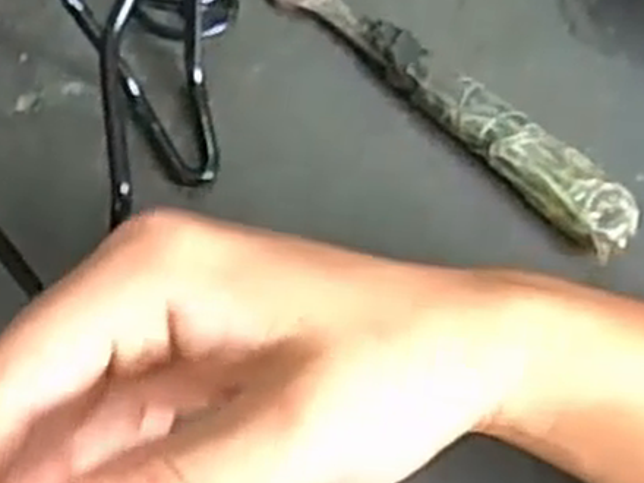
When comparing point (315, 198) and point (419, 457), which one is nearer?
point (419, 457)

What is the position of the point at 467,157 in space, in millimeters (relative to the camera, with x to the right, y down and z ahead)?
(52, -30, 414)

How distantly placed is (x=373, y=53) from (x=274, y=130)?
1.85 inches

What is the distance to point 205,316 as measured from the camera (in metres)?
0.254

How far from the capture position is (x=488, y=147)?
1.339ft

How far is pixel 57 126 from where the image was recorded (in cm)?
43.1

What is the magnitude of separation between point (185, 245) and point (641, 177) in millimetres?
216

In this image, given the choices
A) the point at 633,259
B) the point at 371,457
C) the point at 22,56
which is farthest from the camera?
the point at 22,56

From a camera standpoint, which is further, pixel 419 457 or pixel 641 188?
pixel 641 188

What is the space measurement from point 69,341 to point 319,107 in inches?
7.72

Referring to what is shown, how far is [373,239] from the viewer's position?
1.318 ft

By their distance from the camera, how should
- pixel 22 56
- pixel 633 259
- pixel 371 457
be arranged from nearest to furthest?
pixel 371 457 < pixel 633 259 < pixel 22 56

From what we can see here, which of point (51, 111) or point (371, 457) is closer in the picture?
point (371, 457)

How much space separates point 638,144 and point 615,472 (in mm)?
158

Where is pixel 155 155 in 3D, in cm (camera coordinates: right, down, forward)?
(-6.0, -3.1, 41.5)

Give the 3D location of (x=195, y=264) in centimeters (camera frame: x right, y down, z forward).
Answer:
(-2.8, 0.5, 25.5)

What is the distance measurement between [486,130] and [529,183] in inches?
0.95

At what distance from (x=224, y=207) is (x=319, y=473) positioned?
183 millimetres

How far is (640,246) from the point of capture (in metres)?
0.398

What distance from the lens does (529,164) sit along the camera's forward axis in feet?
1.321

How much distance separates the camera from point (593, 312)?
290 mm

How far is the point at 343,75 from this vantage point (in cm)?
43.1

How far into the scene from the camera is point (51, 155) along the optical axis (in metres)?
0.425
